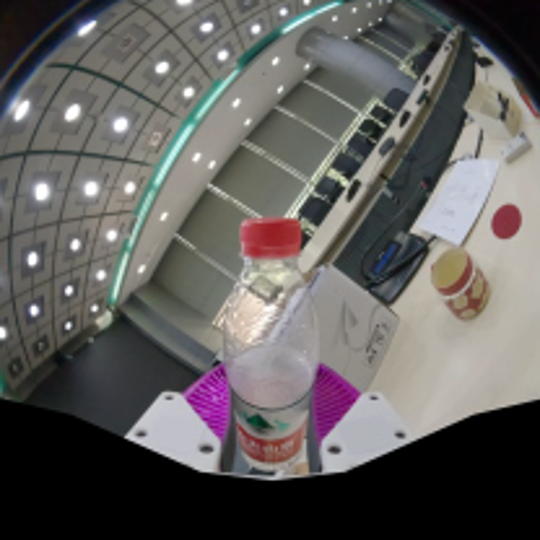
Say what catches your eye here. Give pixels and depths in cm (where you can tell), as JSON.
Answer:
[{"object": "small jar", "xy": [460, 281], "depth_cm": 22.9}, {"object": "clear plastic water bottle", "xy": [268, 349]}, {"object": "white table", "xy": [471, 242]}, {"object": "red disc", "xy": [507, 221]}]

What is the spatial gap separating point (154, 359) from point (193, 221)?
3.163m

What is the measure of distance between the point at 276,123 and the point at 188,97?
3.278m

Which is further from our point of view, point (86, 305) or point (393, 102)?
point (86, 305)

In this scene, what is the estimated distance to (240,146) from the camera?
4845 millimetres

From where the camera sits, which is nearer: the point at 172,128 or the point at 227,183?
the point at 172,128

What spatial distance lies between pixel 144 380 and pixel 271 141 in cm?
570.3

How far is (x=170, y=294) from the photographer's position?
499.1 cm

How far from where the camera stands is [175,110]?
2081 millimetres

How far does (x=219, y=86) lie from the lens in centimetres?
244.5

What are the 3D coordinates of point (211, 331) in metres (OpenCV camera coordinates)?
(-1.310, 1.357, 4.835)

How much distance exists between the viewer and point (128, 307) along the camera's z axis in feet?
12.924

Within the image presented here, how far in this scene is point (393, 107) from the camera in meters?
2.322

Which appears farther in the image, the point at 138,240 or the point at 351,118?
the point at 351,118

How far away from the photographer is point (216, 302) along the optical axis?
518.3 centimetres

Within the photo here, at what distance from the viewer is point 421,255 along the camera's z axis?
1.509ft

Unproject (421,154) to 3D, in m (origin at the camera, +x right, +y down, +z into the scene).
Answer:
(1.392, -1.077, 1.521)

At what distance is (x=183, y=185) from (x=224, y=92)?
1.864 meters
